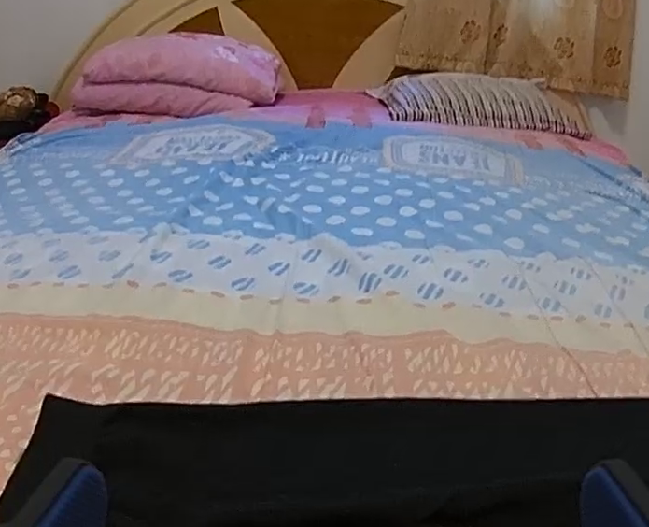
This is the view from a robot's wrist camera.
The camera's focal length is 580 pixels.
Operator: Pixel (x=214, y=143) is it farther from camera than pixel (x=385, y=362)? Yes or no?
Robot: yes
Operator: distance from camera to pixel (x=421, y=230)? No need to be exact. Say it as you would aloud.
Robot: eight hundred six millimetres
Operator: How distant is pixel (x=275, y=79) from pixel (x=214, y=143)? No need to be exact. Say it as you would aloud.
Robot: five hundred eleven millimetres
Operator: Give me the range from the camera to pixel (x=451, y=278). No need to be exact. Say it as you would aloud.
Robot: six hundred sixty-four millimetres
Operator: Guess how far pixel (x=599, y=165) is from the lens. No need to be exact. Say it as you would aloud.
Robot: one thousand two hundred sixty-nine millimetres
Operator: How far off is pixel (x=537, y=481) from whoever took this picture? No need to be exact. Say it as you would aloud.
Robot: three hundred thirty millimetres
Operator: What distance separates pixel (x=275, y=79) from the camera? No need to be exact. Say it as you would aloud.
Robot: one thousand six hundred eleven millimetres
